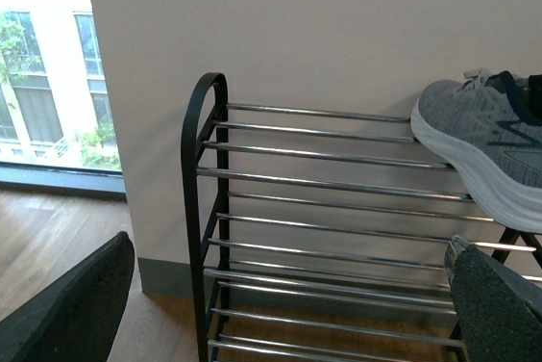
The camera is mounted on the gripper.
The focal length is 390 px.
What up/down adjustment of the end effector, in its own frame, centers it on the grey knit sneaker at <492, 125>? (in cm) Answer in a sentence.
The TCP, moving up or down in the tool frame to center on the grey knit sneaker at <492, 125>, needs to go 7.6 centimetres down.

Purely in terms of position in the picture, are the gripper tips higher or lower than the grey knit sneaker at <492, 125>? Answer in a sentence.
The gripper tips are lower in the picture.

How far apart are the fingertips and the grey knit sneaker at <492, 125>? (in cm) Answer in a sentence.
Measured at the fingertips, my distance to the grey knit sneaker at <492, 125> is 33.8 centimetres.

